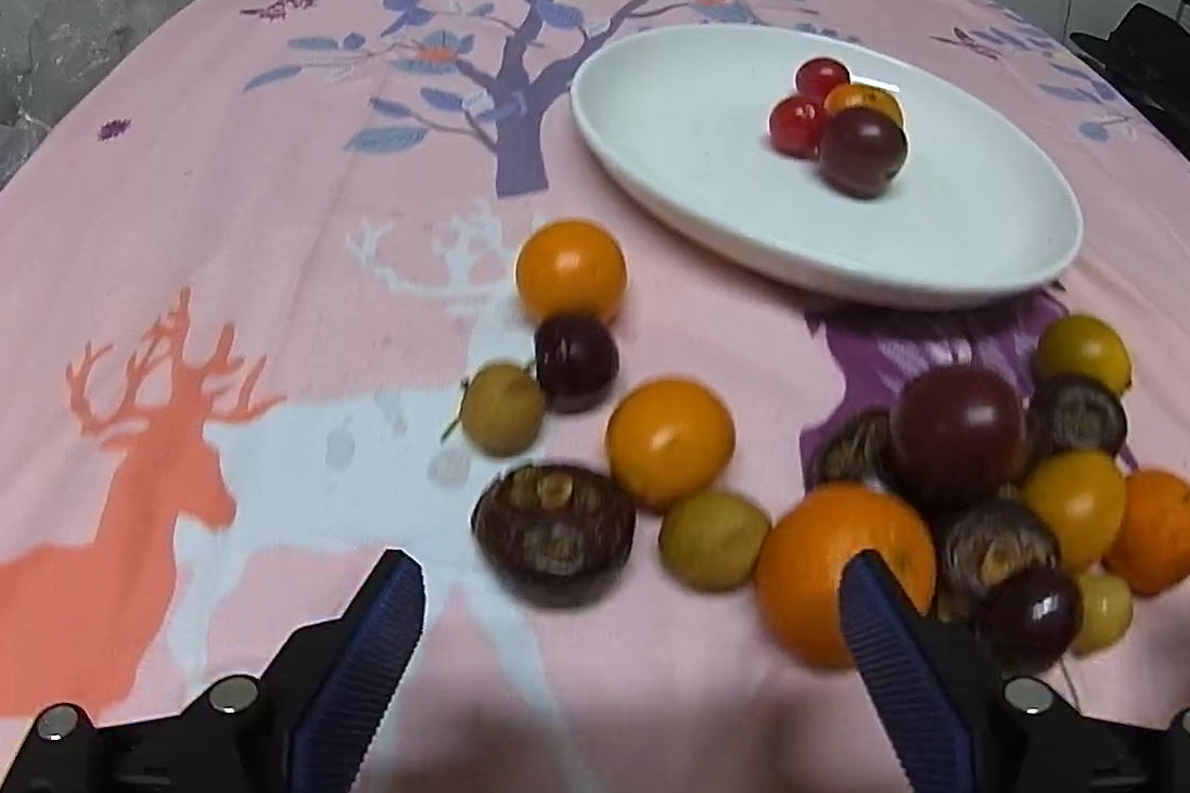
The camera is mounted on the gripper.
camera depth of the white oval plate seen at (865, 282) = 211 millimeters
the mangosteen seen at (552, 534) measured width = 40 millimeters
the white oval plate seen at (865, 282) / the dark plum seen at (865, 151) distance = 100 millimeters
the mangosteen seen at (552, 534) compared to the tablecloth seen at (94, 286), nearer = the mangosteen
